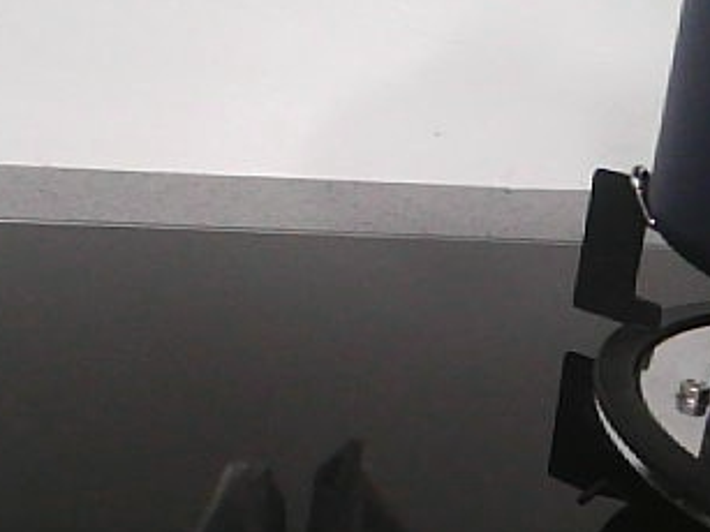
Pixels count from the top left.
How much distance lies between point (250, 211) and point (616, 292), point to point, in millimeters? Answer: roughly 186 mm
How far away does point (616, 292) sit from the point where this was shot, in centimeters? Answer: Roughly 38.9 cm.
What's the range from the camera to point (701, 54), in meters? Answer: 0.296 m.
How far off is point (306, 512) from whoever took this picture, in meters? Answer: 0.292 m from the camera.
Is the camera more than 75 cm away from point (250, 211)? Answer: nope
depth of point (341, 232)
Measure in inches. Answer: Approximately 19.4 in.
